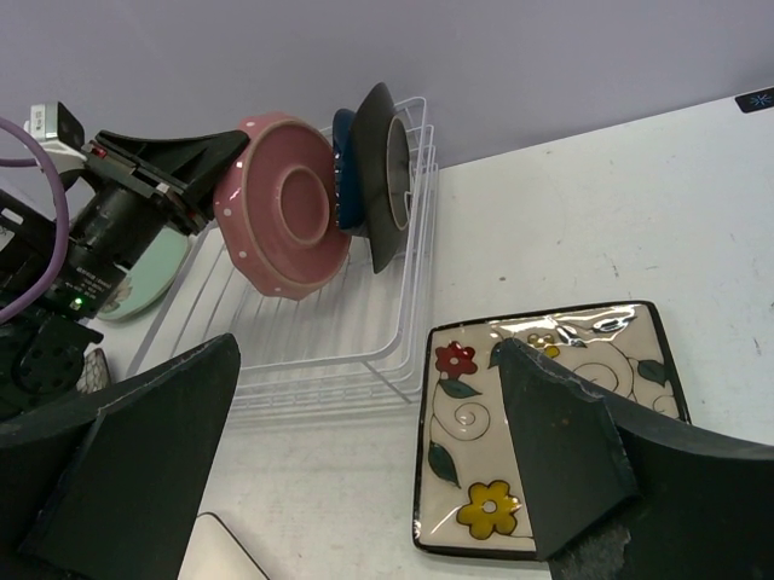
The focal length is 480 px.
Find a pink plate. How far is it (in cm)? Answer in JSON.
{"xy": [275, 198], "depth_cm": 44.8}
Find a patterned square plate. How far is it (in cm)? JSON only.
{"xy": [472, 512], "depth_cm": 37.4}
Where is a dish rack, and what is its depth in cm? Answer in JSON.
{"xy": [345, 335], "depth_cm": 55.7}
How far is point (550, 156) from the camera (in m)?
0.601
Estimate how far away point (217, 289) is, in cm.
71.7
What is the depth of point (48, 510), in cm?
6.6
